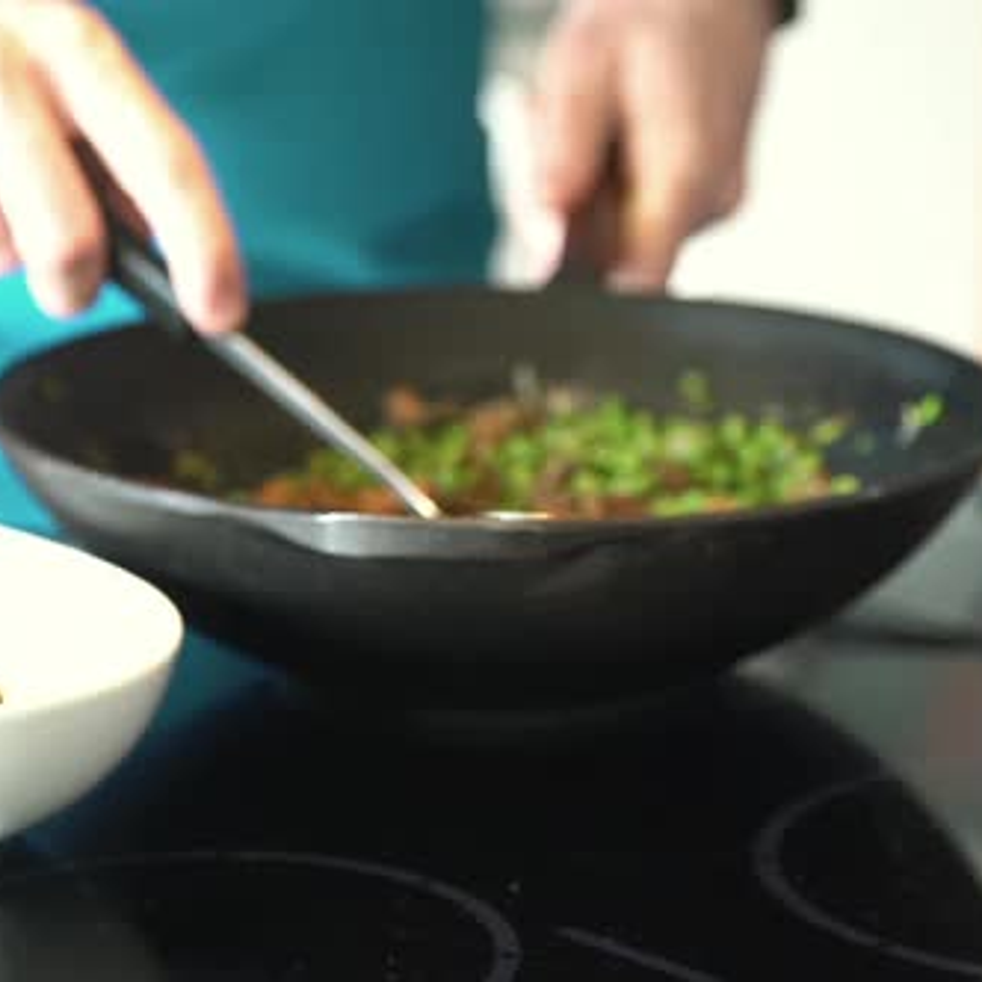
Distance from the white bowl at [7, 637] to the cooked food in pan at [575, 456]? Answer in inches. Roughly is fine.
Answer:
9
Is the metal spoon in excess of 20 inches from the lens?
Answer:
Yes
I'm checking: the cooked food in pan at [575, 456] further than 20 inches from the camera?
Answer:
Yes
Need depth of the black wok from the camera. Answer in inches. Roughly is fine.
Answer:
36
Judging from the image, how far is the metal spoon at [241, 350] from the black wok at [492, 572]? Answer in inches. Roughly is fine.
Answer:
6
